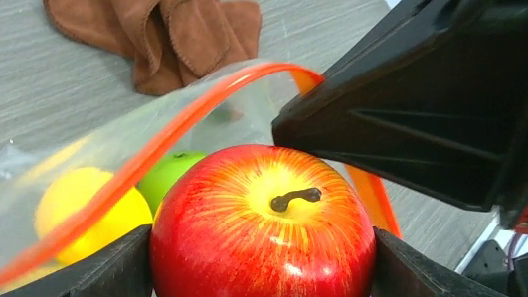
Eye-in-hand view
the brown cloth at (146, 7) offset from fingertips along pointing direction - 26.2 cm.
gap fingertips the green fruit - 18.6 cm.
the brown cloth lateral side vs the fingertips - Left.
